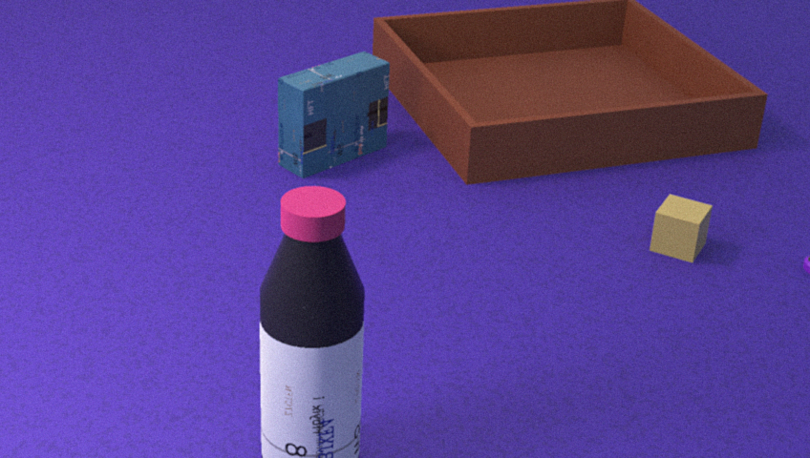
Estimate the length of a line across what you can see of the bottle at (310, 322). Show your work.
True size ≈ 4.9 cm
Edge pixels: (260, 322), (363, 322)
Size in the image = 363 - 260 = 103 px
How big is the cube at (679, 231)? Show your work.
True size ≈ 4.2 cm
Edge pixels: (672, 257), (688, 199)
Size in the image = sqrt((688 - 672)^2 + (257 - 199)^2) = 60 px
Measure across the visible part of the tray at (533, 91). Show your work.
True size ≈ 28.2 cm
Edge pixels: (399, 102), (740, 75)
Size in the image = sqrt((740 - 399)^2 + (102 - 75)^2) = 342 px
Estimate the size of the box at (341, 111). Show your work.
True size ≈ 9.2 cm
Edge pixels: (278, 132), (388, 97)
Size in the image = sqrt((388 - 278)^2 + (132 - 97)^2) = 115 px
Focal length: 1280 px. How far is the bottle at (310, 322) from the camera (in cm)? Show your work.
Distance from the camera = focal length * true size / size in the image = 1280 * 4.9 / 103 = 60.9 cm
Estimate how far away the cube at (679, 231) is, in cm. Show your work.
Distance from the camera = focal length * true size / size in the image = 1280 * 4.2 / 60 = 89.6 cm
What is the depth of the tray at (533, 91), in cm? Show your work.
Distance from the camera = focal length * true size / size in the image = 1280 * 28.2 / 342 = 105.5 cm
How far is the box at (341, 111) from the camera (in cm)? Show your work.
Distance from the camera = focal length * true size / size in the image = 1280 * 9.2 / 115 = 102.4 cm
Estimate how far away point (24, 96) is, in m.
1.063
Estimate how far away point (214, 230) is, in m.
0.887
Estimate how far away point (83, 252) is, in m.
0.854
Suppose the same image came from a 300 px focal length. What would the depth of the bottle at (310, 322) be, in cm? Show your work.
Distance from the camera = focal length * true size / size in the image = 300 * 4.9 / 103 = 14.3 cm
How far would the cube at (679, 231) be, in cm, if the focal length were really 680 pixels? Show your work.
Distance from the camera = focal length * true size / size in the image = 680 * 4.2 / 60 = 47.6 cm
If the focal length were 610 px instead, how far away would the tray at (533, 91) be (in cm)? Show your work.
Distance from the camera = focal length * true size / size in the image = 610 * 28.2 / 342 = 50.3 cm
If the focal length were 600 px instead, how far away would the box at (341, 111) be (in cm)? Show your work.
Distance from the camera = focal length * true size / size in the image = 600 * 9.2 / 115 = 48.0 cm
